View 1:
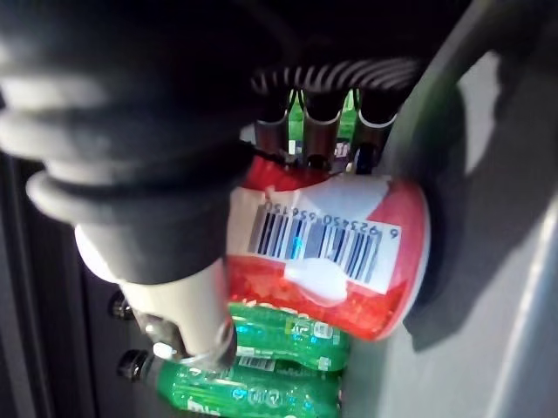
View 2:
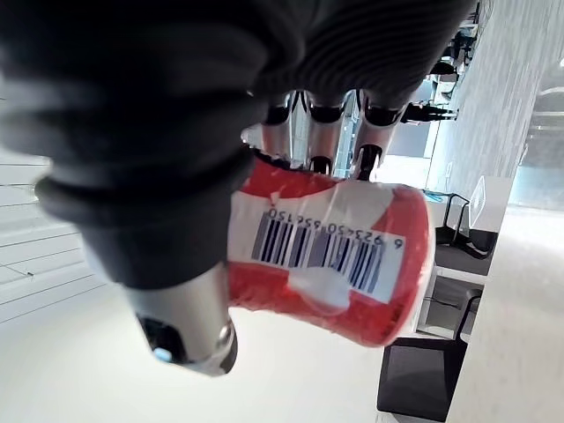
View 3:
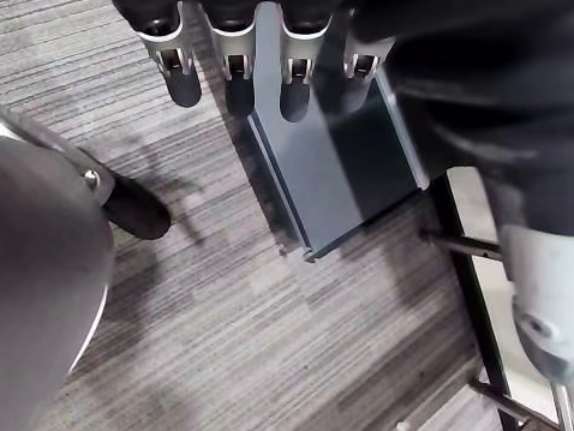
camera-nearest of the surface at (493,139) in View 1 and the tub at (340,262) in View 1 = surface at (493,139) in View 1
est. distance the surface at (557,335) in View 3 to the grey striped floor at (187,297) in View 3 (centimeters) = 55.1
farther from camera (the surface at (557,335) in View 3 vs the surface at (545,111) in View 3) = surface at (557,335) in View 3
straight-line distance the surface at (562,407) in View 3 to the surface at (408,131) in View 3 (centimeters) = 58.0
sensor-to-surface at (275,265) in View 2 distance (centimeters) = 9.1
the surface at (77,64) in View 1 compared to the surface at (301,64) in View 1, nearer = surface at (77,64) in View 1
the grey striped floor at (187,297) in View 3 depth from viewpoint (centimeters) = 59.1
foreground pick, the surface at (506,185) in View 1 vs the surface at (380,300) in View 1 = surface at (506,185) in View 1
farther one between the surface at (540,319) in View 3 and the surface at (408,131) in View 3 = surface at (408,131) in View 3
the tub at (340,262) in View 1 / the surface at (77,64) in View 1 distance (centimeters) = 7.9
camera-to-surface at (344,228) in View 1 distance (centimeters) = 8.7
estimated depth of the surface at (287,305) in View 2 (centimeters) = 9.1
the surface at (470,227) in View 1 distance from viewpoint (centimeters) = 7.0
